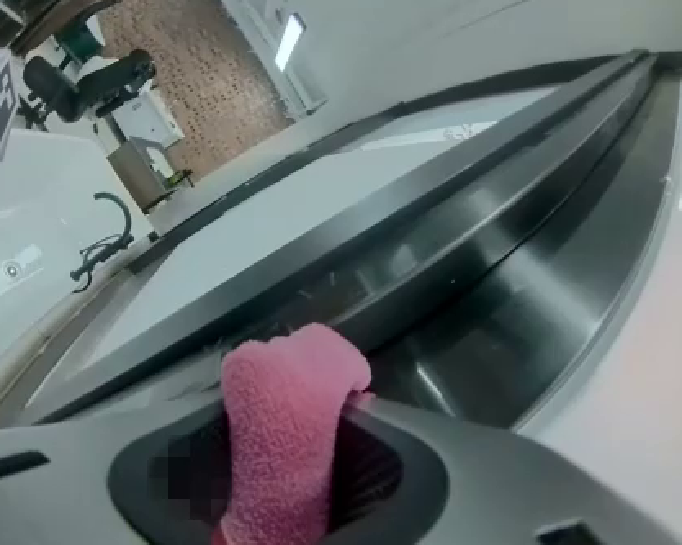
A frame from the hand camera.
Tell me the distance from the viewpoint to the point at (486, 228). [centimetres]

The point at (486, 228) has a depth from the camera of 14.7 cm.

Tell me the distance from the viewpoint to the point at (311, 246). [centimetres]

The point at (311, 246) has a depth from the camera of 18.3 cm.

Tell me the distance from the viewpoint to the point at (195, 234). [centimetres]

The point at (195, 234) has a depth from the camera of 141.5 cm.

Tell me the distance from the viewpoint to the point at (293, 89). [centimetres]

The point at (293, 89) has a depth from the camera of 280.9 cm.

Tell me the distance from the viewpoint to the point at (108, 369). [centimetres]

The point at (108, 369) has a depth from the camera of 15.0 cm.

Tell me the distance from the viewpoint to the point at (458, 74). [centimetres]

The point at (458, 74) has a depth from the camera of 112.1 cm.

